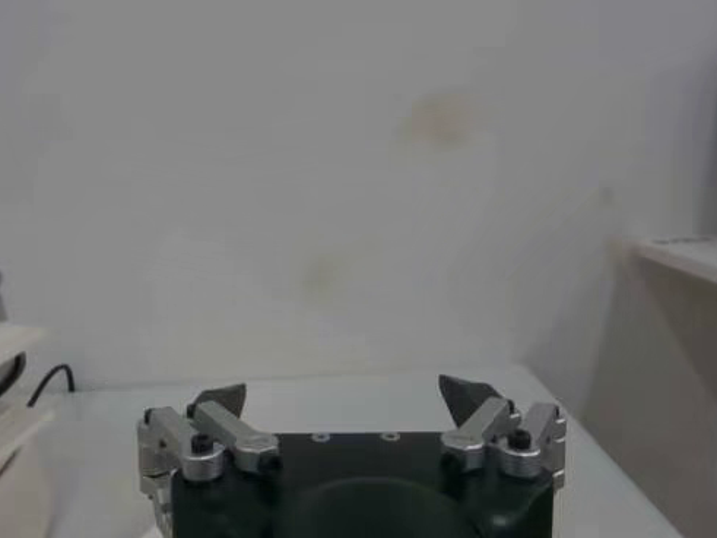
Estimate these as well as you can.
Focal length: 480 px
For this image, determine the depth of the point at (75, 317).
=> 23.5 inches
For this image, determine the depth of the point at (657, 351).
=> 26.5 inches
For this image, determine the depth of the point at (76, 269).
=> 22.9 inches
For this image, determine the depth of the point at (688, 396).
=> 27.2 inches
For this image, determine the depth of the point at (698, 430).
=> 27.8 inches
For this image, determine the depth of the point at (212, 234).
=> 22.9 inches
